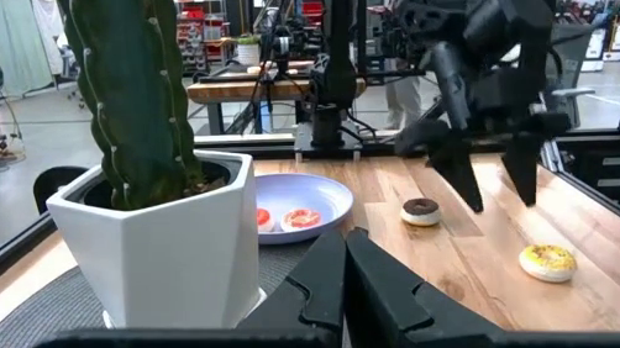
**What distance separates the brown donut @ [420, 212] from the camera?**
48.7 centimeters

**Depth of the surface at [169, 33] from the viewer?**
24.7 centimeters

**Distance of the surface at [259, 190] relative to the brown donut @ [420, 212]?**
23.4 centimeters

**Camera distance of the surface at [57, 188]?**
56.4 centimeters

**Which is closer to where the photo was taken from, the surface at [259, 190] or the surface at [336, 214]?**
The surface at [336, 214]

**Give me the range from the camera to the surface at [3, 115].**
376.4 centimeters

**Estimate depth: the surface at [50, 17].**
418.2 centimeters

